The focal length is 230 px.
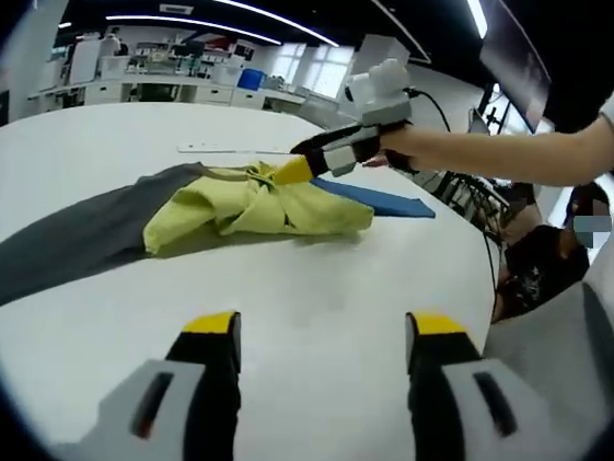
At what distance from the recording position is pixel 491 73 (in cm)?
46.9

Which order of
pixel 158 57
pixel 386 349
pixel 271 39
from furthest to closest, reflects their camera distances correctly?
pixel 271 39
pixel 158 57
pixel 386 349

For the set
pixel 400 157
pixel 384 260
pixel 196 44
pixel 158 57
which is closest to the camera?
pixel 400 157

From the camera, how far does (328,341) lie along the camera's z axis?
19.0 cm

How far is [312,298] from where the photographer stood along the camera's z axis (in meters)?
0.226

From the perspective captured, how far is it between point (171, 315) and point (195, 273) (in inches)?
2.11

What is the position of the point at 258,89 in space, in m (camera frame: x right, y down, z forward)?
(-0.602, -1.671, 2.346)

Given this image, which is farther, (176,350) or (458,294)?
(458,294)

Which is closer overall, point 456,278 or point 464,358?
point 464,358

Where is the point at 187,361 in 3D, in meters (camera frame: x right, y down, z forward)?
(-0.045, 0.050, 0.068)

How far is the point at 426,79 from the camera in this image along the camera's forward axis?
3909 mm

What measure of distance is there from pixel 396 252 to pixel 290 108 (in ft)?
10.772

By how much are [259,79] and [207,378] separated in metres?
2.873

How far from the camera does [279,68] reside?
5.522m

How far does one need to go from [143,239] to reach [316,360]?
200 mm

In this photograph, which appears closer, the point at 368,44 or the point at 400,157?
the point at 400,157

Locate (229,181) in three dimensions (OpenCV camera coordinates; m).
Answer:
(-0.125, -0.077, 0.350)

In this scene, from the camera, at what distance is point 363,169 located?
68.9 centimetres

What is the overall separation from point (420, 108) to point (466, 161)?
5266 mm

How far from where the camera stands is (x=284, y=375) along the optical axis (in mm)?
152

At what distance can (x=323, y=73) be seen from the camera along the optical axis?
491.0 centimetres

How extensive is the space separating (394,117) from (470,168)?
4.57 inches

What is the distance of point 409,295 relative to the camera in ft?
0.892
